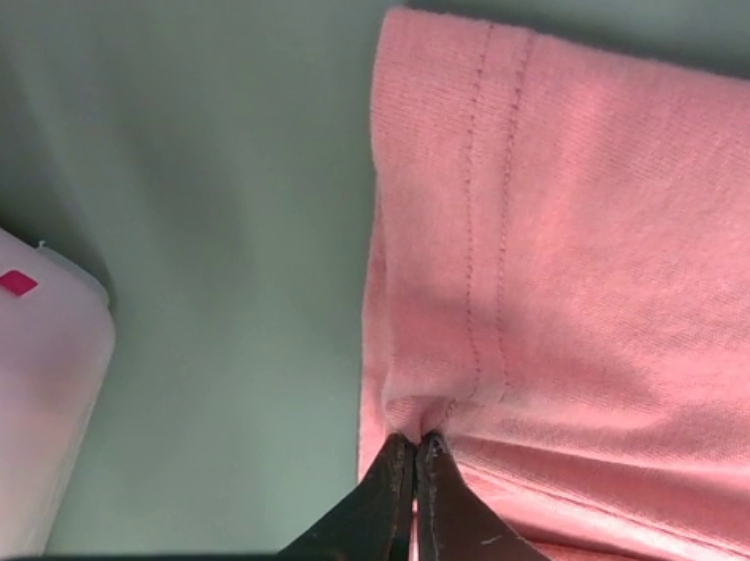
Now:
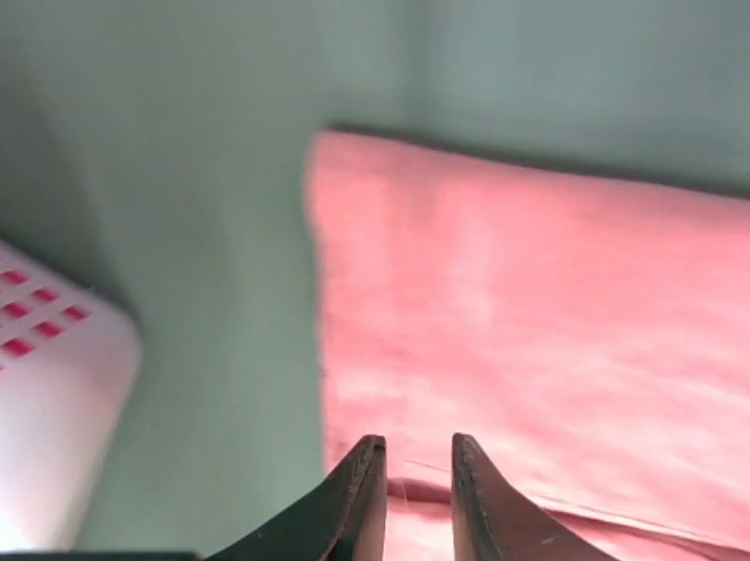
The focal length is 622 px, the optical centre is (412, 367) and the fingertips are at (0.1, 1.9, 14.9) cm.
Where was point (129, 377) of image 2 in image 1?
[98, 371]
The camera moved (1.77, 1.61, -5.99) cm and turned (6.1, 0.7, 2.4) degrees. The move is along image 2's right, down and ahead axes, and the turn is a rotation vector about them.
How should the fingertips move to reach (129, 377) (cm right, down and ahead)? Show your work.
In image 1: (98, 371)
Lens distortion: small
With the camera's turn undone = (98, 371) rotated by (-6.1, -0.7, -2.4) degrees = (88, 451)
Shift in y = 451 − 377 = 74 px
Pixels from centre = 451 − 367 = 84 px
Depth = (focal length × move down − pixels from centre × move ahead) / shift = (622 × 1.61 − 84 × (-5.99)) / 74 = (1001.42 − (-503.16)) / 74 = 1504.58 / 74 = 20.3 cm
Right of the camera = (x − centre x) × depth / focal length = (129 − 412) × 20.3 / 622 = -9.2 cm
Down from the camera = (y − centre y) × depth / focal length = (377 − 367) × 20.3 / 622 = 0.3 cm
Offset = (right, down, depth) − fingertips = (-9.2, 0.3, 20.3) − (0.1, 1.9, 14.9) = (-9.3, -1.6, 5.4) cm
Would closing now pinch that exact spot? no
